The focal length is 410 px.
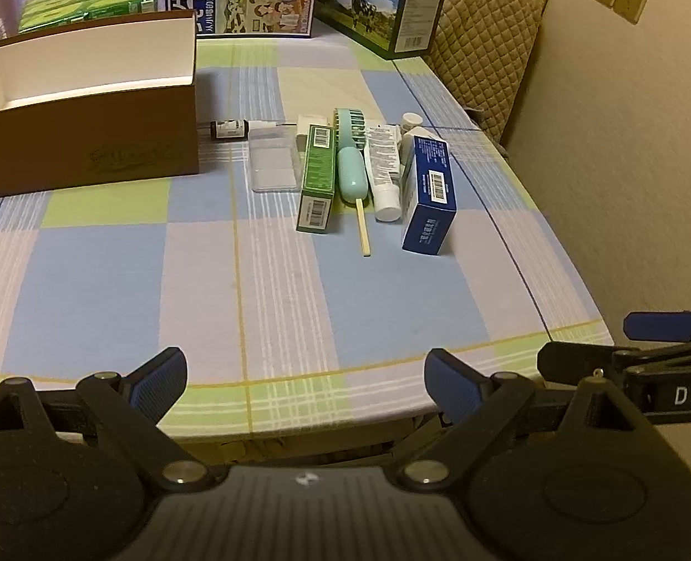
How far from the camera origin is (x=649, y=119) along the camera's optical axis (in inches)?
27.44

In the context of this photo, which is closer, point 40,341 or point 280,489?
point 280,489

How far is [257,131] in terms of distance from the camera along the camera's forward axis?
493 mm

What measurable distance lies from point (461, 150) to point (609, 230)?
59.2 centimetres

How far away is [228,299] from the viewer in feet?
1.164

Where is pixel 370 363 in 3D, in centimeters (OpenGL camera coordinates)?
(2.2, -7.0, -34.4)

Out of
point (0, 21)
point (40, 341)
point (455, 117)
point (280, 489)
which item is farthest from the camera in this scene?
point (0, 21)

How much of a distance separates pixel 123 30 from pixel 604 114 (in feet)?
3.412

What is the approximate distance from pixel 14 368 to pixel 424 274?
0.398m

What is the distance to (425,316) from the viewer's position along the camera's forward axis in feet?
1.253

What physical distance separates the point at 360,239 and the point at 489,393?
335mm

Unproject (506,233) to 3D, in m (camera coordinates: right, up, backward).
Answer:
(0.196, 0.055, -0.474)

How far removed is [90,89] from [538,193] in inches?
45.00

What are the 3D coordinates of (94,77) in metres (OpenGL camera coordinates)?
(-0.389, 0.316, -0.502)

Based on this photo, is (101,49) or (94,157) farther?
(101,49)

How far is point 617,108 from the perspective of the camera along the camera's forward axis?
775mm

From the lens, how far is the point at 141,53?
50.2 centimetres

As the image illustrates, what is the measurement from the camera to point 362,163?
45.6cm

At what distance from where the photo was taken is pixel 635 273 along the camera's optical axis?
0.820 metres

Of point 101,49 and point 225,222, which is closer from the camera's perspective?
point 225,222

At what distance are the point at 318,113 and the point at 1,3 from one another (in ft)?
5.571

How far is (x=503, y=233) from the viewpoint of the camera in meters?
0.473

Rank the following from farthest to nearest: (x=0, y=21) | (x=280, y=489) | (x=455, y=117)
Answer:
1. (x=0, y=21)
2. (x=455, y=117)
3. (x=280, y=489)
